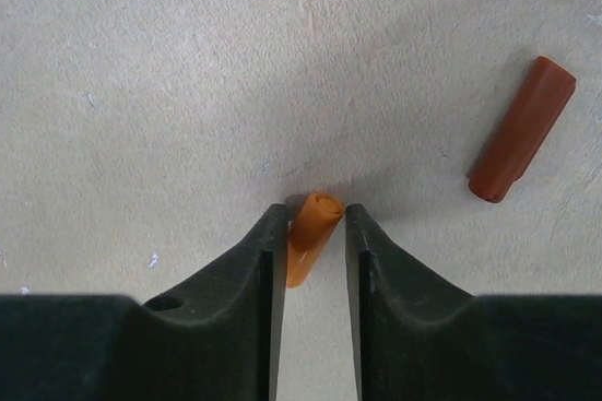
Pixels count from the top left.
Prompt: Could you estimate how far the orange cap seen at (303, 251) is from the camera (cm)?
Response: 15.0 cm

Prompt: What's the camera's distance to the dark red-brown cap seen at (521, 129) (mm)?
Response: 129 mm

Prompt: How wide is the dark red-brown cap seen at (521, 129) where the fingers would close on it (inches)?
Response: 0.5 in

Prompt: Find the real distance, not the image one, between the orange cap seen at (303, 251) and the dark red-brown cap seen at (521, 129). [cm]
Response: 7.4 cm

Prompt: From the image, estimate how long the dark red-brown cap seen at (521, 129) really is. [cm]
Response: 4.2 cm

